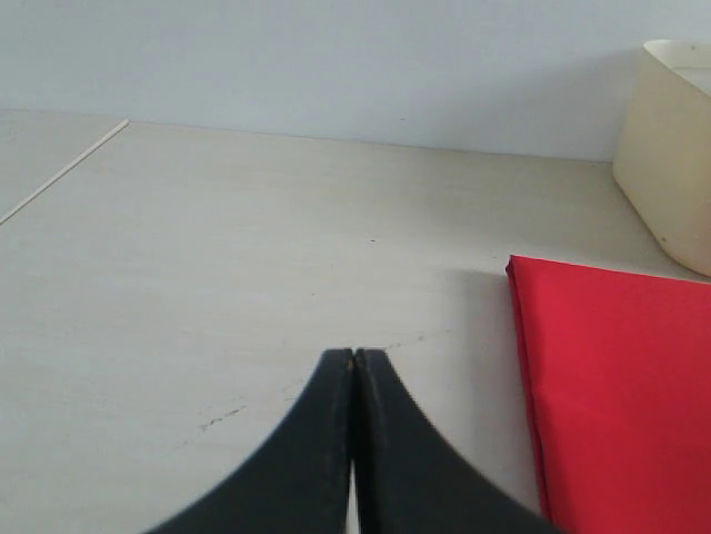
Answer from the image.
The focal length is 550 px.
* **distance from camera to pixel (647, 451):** 11.0in
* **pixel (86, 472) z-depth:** 11.1in
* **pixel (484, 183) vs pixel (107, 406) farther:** pixel (484, 183)
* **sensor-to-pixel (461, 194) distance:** 21.5in
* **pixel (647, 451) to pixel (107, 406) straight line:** 11.5in
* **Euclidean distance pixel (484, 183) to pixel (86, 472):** 17.0in
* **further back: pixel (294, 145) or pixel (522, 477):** pixel (294, 145)
